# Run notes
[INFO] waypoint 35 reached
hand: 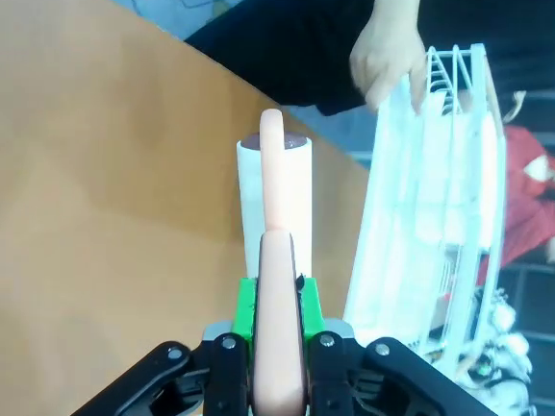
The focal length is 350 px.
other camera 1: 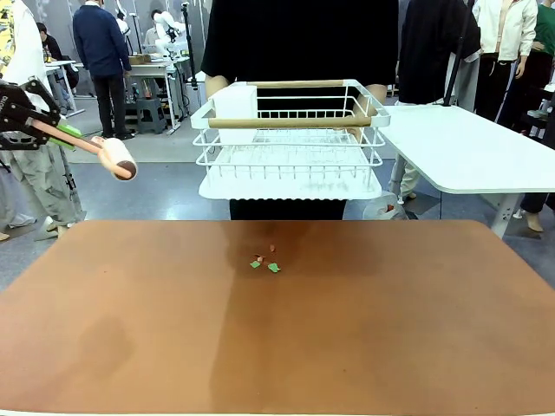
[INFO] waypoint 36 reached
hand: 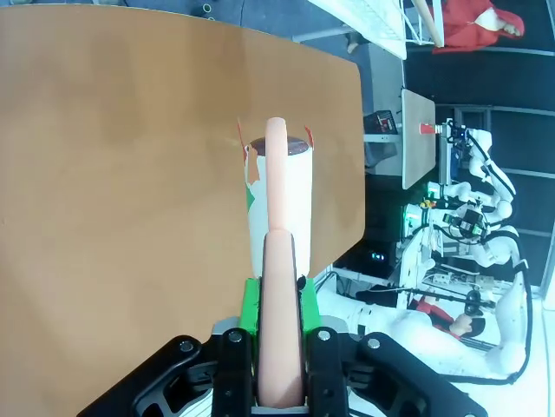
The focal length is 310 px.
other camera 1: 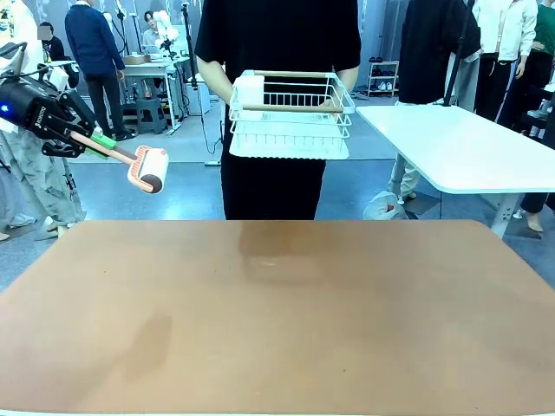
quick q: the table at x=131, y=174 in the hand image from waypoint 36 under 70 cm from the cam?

Yes

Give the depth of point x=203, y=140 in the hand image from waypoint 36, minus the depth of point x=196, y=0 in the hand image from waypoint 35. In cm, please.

-84.9

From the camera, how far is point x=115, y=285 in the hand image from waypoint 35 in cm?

41.7

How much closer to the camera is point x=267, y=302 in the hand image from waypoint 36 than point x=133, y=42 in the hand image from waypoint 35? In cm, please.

27.9

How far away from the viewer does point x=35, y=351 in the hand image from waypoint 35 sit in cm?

32.8

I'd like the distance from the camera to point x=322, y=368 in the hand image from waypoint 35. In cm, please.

9.0

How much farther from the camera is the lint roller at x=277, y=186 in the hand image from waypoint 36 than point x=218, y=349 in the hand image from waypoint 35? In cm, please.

5.7

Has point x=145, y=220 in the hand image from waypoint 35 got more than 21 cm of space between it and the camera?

Yes

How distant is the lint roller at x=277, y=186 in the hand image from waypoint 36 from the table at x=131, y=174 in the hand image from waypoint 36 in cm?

30.7

